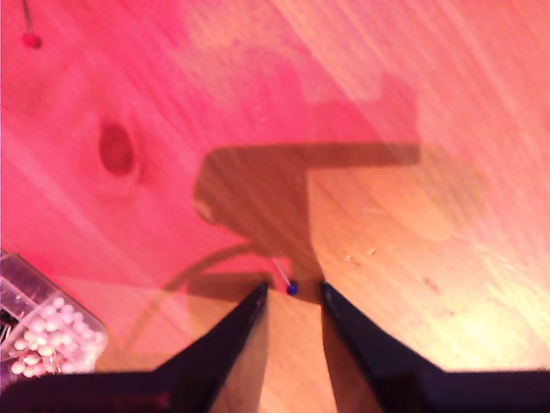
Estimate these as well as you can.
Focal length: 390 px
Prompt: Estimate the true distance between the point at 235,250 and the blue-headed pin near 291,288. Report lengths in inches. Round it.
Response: approx. 1 in

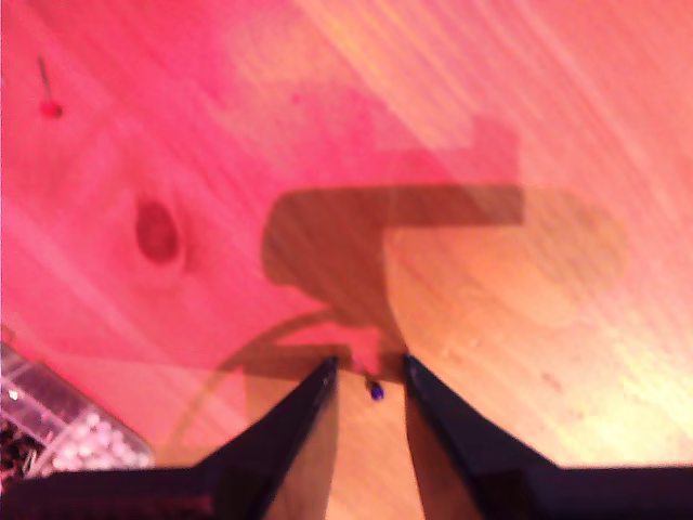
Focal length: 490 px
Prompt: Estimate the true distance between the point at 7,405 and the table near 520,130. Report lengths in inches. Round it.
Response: approx. 6 in

